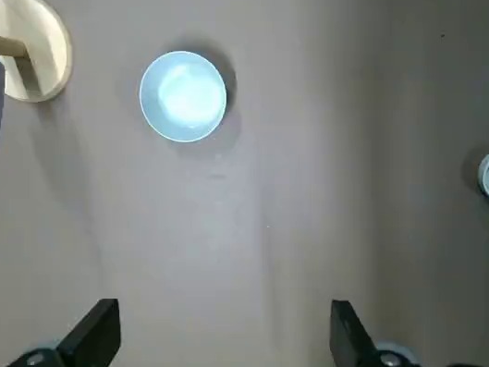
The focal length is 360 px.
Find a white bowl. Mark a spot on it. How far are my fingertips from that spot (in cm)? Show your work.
Where the fingertips would meet: pixel (227, 305), depth ≈ 15.6 cm
White bowl: pixel (183, 94), depth ≈ 51.9 cm
Ahead = object depth - fingertip depth = 51.9 - 15.6 = 36.3 cm
Right of the fingertips ≈ -8.3 cm
Down from the fingertips ≈ -18.7 cm
Total distance = sqrt(ahead^2 + right^2 + down^2) = sqrt(36.3^2 + (-8.3)^2 + (-18.7)^2) = 41.7 cm
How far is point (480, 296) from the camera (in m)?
0.559
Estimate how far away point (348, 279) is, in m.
0.574
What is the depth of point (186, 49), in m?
0.508
